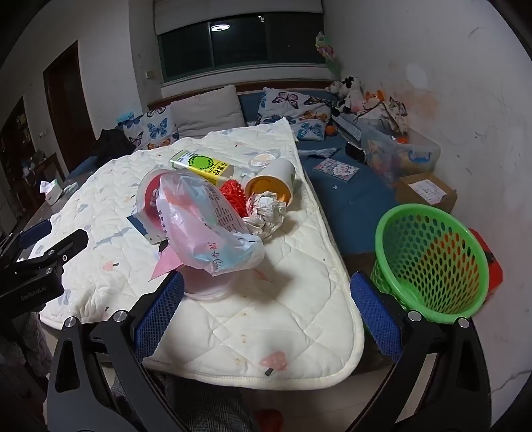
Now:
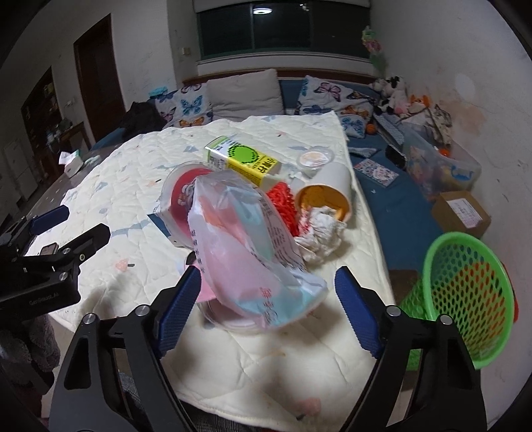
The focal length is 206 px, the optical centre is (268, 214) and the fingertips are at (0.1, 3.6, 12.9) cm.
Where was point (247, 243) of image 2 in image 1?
[198, 215]
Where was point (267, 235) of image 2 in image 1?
[211, 208]
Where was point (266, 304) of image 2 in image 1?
[213, 255]
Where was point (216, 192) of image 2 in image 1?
[174, 182]
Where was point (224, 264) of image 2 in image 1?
[182, 229]
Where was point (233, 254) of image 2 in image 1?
[188, 222]
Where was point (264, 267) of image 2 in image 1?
[212, 231]
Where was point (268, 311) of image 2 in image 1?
[215, 260]
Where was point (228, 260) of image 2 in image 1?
[184, 226]
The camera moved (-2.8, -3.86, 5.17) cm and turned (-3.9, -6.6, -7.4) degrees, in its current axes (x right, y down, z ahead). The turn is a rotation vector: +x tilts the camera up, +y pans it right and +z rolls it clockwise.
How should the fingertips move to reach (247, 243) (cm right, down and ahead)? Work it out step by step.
Match in image 1: (198, 215)
Lens distortion: small
Corrected for the turn = (198, 215) rotated by (3.9, 6.6, 7.4) degrees = (225, 194)
Disparity in y = 194 − 243 = -49 px
Pixels from centre = 194 − 214 = -20 px
Depth = (focal length × move down − pixels from centre × move ahead) ÷ disparity = (206 × (-3.86) − (-20) × 5.17) ÷ (-49) = (-795.16 − (-103.4)) ÷ (-49) = -691.76 ÷ (-49) = 14.1 cm
Right of the camera = (x − centre x) × depth ÷ focal length = (247 − 268) × 14.1 ÷ 206 = -1.4 cm
Down from the camera = (y − centre y) × depth ÷ focal length = (243 − 214) × 14.1 ÷ 206 = 2.0 cm
From the fingertips = (right, down, depth) − fingertips = (-1.4, 2.0, 14.1) − (0.1, 3.6, 12.9) = (-1.5, -1.6, 1.2) cm
Between the fingers? no
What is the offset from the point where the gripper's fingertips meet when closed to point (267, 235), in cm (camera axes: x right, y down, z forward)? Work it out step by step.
Match in image 1: (211, 208)
Lens distortion: small
Corrected for the turn = (211, 208) rotated by (3.9, 6.6, 7.4) degrees = (238, 189)
Disparity in y = 189 − 235 = -46 px
Pixels from centre = 189 − 214 = -25 px
Depth = (focal length × move down − pixels from centre × move ahead) ÷ disparity = (206 × (-3.86) − (-25) × 5.17) ÷ (-46) = (-795.16 − (-129.25)) ÷ (-46) = -665.91 ÷ (-46) = 14.5 cm
Right of the camera = (x − centre x) × depth ÷ focal length = (267 − 268) × 14.5 ÷ 206 = -0.1 cm
Down from the camera = (y − centre y) × depth ÷ focal length = (235 − 214) × 14.5 ÷ 206 = 1.5 cm
From the fingertips = (right, down, depth) − fingertips = (-0.1, 1.5, 14.5) − (0.1, 3.6, 12.9) = (-0.2, -2.1, 1.6) cm
Between the fingers? no
